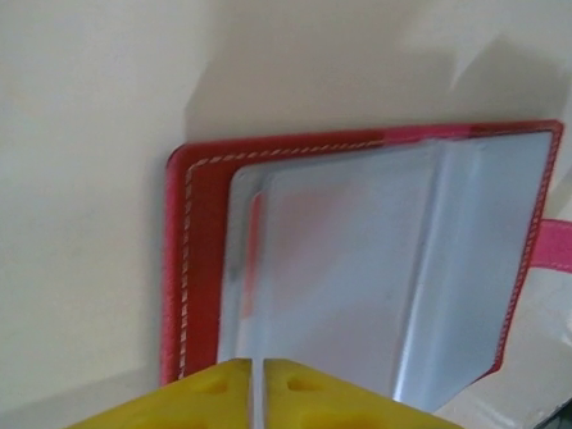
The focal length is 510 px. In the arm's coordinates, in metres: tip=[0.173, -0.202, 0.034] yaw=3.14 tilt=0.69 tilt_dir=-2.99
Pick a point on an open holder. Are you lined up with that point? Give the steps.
Open holder: pixel (377, 260)
Spot straight below the gripper: (219, 352)
Offset right in the image: about 0.048 m
Offset up in the image: about 0.005 m
Image right, in the arm's axes = (cos(yaw), sin(yaw)) = (cos(3.14), sin(3.14)) = (-1.000, 0.002)
Image up, in the arm's axes = (-sin(yaw), cos(yaw)) = (-0.002, -1.000)
Move = offset right * image right + offset up * image up = 0.048 * (-1.000, 0.002) + 0.005 * (-0.002, -1.000) = (-0.048, -0.005) m
Target = tip + move = (0.173, -0.202) + (-0.048, -0.005) = (0.125, -0.207) m
Length of the move = sqrt((-0.048)^2 + (-0.005)^2) = 0.048 m
Lined up (within 0.02 m)? 0.048 >= 0.02, so no
